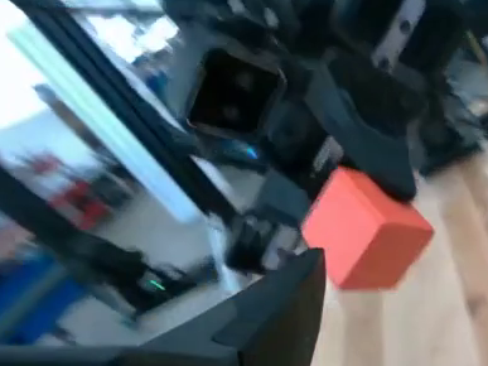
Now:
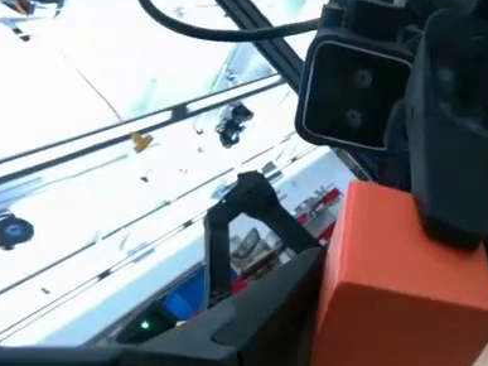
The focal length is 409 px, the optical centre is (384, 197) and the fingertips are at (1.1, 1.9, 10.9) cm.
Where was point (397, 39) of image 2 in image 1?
[261, 49]
